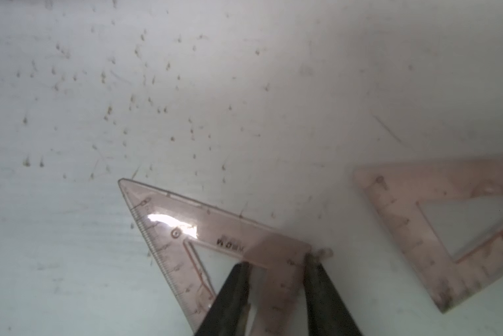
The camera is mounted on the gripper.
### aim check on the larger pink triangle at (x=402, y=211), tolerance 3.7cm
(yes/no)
no

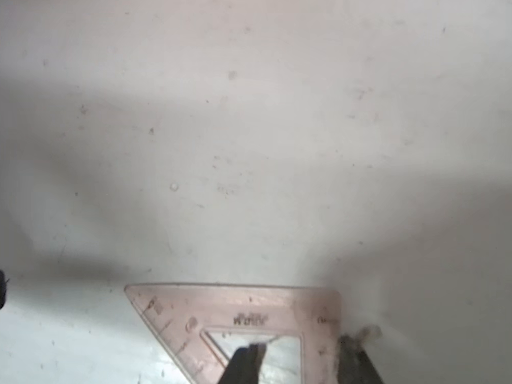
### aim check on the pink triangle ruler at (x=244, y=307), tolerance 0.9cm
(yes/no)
no

